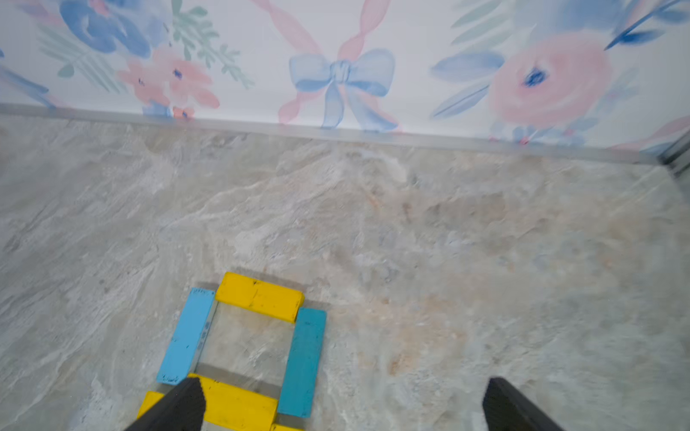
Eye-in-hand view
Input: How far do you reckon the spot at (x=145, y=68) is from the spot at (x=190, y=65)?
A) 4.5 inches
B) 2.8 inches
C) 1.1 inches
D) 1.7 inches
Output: B) 2.8 inches
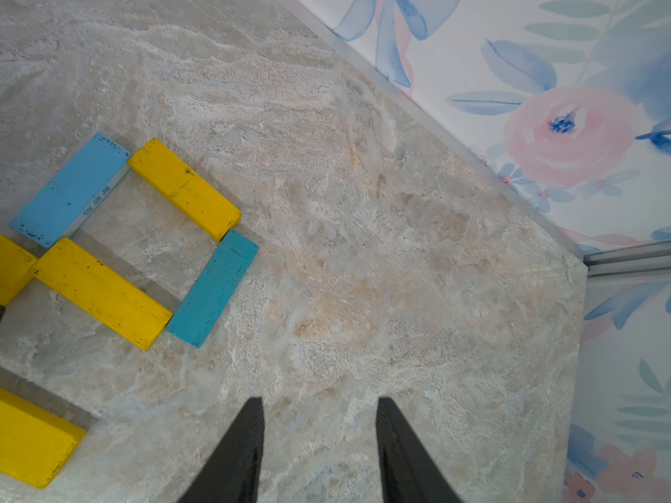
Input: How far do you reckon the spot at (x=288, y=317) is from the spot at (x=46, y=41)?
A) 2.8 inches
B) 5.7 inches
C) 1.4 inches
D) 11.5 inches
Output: D) 11.5 inches
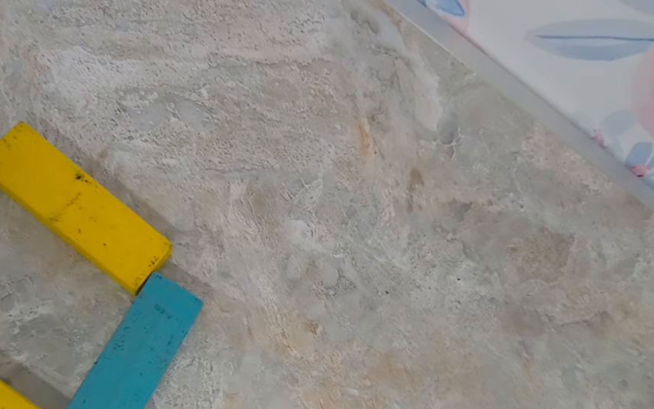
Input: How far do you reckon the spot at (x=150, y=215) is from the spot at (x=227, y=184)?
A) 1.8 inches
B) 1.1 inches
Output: A) 1.8 inches
